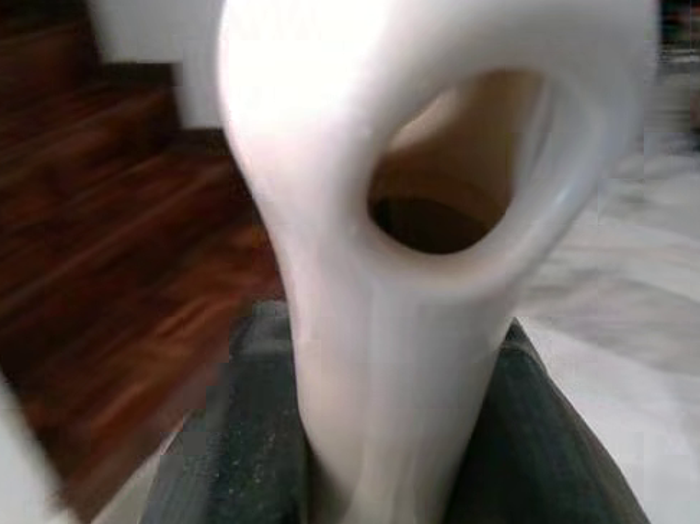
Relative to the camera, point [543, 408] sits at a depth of 2.7in.
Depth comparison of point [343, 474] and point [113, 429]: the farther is point [113, 429].
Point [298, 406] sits 2.6in from the camera.
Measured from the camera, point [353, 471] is 2.5in away.
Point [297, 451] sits 2.5in from the camera.
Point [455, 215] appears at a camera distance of 2.4in.
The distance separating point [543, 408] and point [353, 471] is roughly 0.9in.
